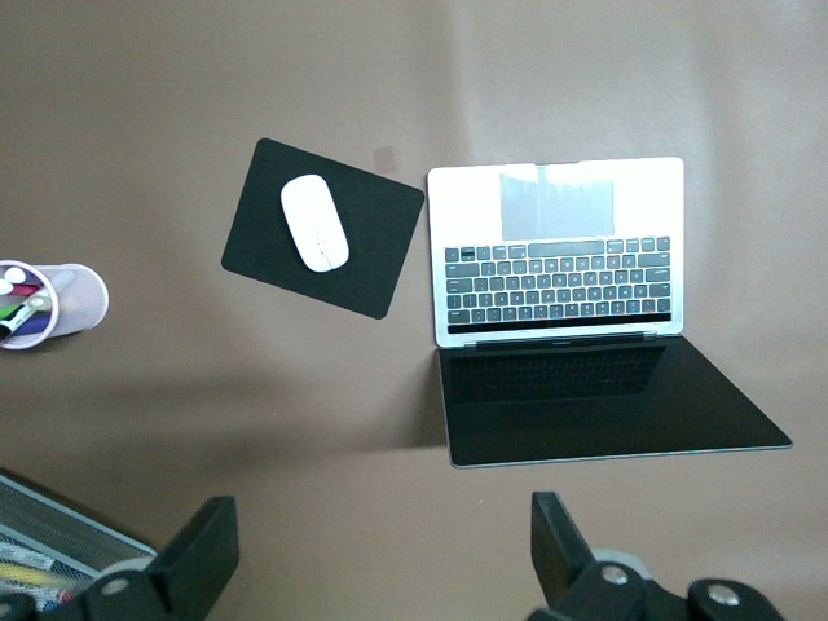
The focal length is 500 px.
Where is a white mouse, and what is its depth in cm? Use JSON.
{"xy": [308, 207], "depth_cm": 57.2}
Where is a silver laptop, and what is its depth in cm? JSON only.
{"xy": [550, 251], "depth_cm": 59.7}
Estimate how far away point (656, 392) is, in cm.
50.7
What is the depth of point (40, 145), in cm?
58.2
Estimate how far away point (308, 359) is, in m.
0.61
